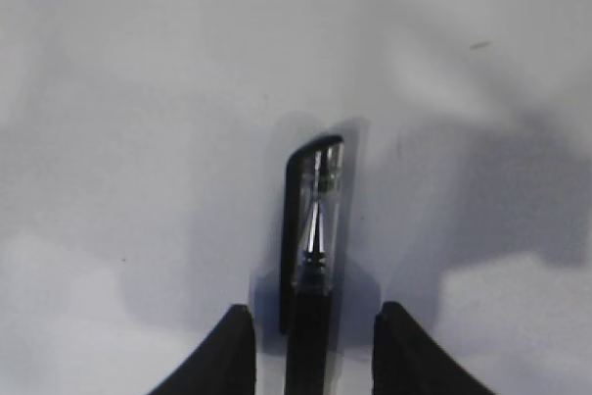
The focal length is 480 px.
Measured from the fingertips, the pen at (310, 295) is 0.008 metres away.
